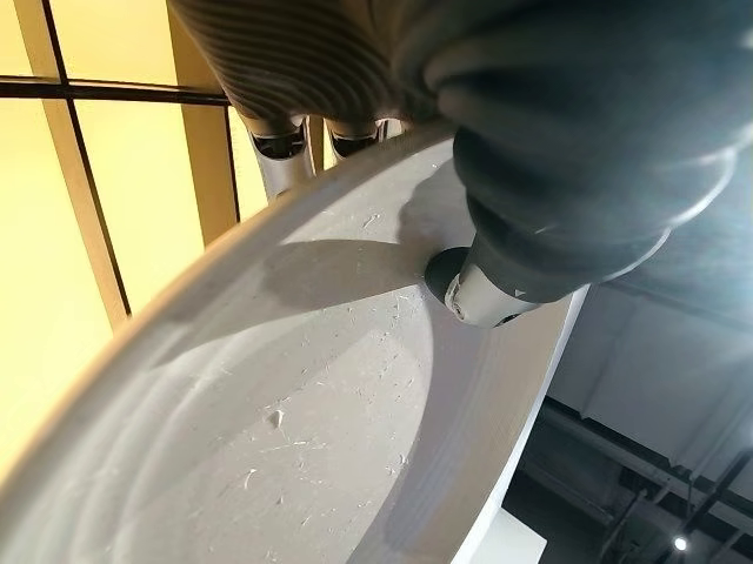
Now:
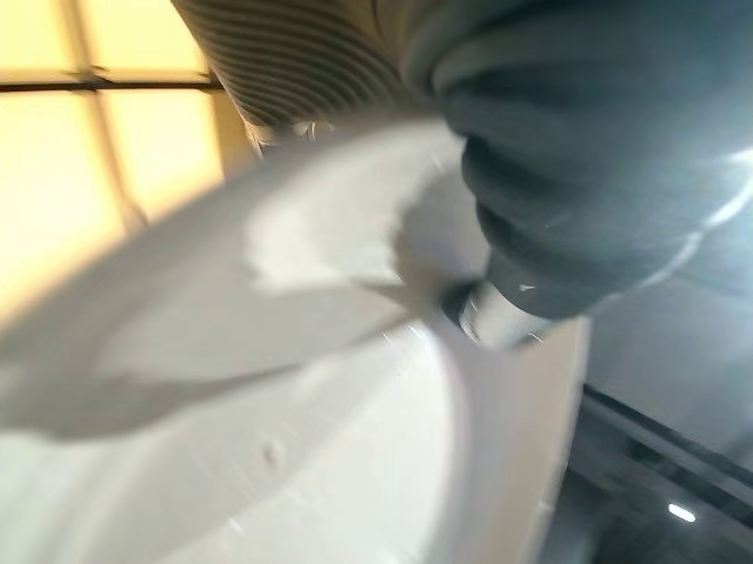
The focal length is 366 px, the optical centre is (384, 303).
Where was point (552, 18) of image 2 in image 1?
on the gripper
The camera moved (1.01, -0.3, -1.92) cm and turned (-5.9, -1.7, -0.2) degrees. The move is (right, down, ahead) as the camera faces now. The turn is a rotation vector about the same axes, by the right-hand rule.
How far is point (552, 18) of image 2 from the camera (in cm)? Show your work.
In image 1: it moves with the camera, so can't triangulate
Depth ≈ 7.2 cm
